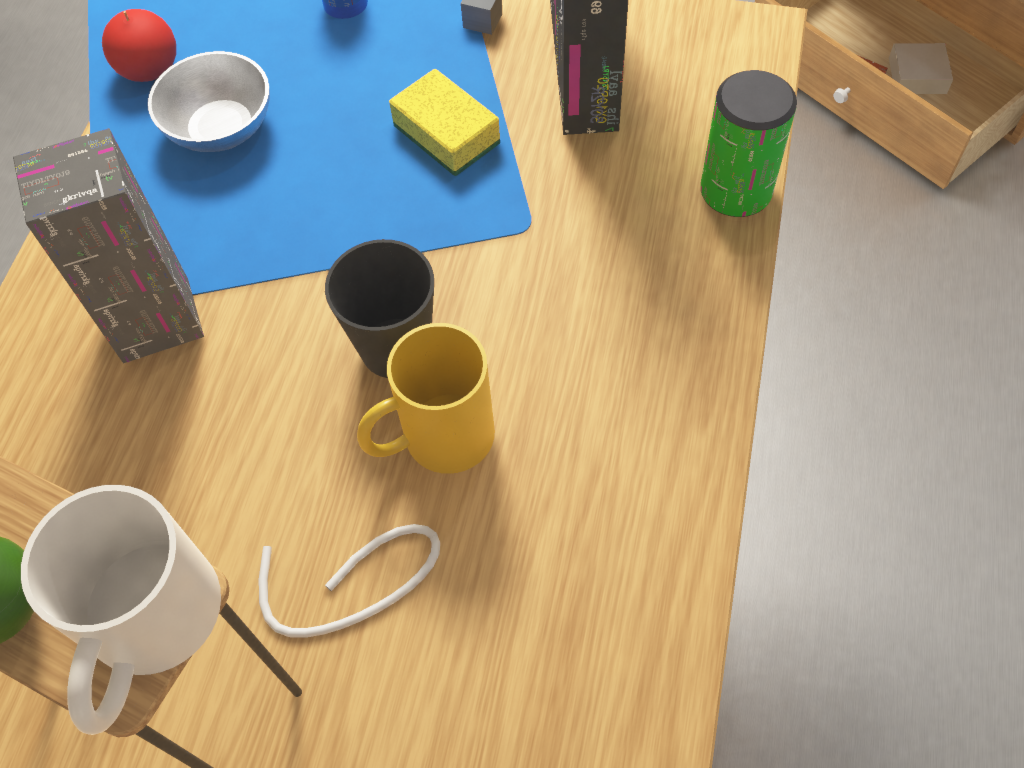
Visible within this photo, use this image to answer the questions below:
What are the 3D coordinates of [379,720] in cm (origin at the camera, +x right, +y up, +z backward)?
(-9.5, -24.1, -77.4)

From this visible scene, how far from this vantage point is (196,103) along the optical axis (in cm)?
105.9

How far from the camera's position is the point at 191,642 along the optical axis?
0.534m

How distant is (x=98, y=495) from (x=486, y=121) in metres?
0.595

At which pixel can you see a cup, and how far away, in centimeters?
(380, 296), 91.0 centimeters

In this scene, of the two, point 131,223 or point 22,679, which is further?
point 131,223

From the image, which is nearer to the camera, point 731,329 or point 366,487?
point 366,487

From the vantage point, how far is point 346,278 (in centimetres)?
87.0

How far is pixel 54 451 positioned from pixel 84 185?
242 millimetres

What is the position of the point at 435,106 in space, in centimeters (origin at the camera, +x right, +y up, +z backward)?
(-7.1, 25.9, -100.9)

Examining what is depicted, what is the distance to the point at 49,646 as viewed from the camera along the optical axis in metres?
0.548

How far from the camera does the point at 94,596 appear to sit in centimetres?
55.6

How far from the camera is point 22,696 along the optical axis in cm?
79.2

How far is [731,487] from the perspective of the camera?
85.1 cm

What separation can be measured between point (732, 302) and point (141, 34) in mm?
615

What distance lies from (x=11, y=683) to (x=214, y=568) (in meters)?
0.338

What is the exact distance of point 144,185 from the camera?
1.021 metres

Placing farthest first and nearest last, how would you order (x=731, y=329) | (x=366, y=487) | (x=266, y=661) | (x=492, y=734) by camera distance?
(x=731, y=329), (x=366, y=487), (x=492, y=734), (x=266, y=661)

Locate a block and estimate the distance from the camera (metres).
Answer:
(481, 15), 1.083 metres
